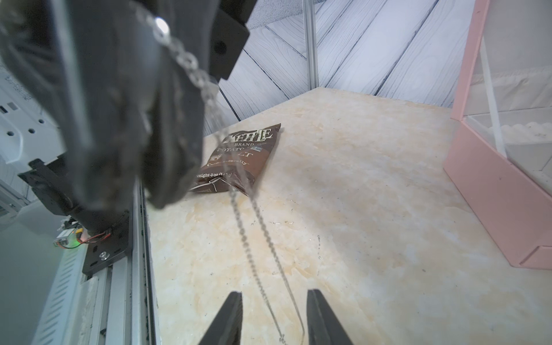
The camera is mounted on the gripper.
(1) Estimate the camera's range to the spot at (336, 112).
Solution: The depth at the spot at (336, 112) is 54.4 cm.
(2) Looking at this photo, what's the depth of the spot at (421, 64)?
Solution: Measured from the camera, the spot at (421, 64) is 47.5 cm away.
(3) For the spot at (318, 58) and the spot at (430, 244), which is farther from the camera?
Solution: Of the spot at (318, 58) and the spot at (430, 244), the more distant from the viewpoint is the spot at (318, 58).
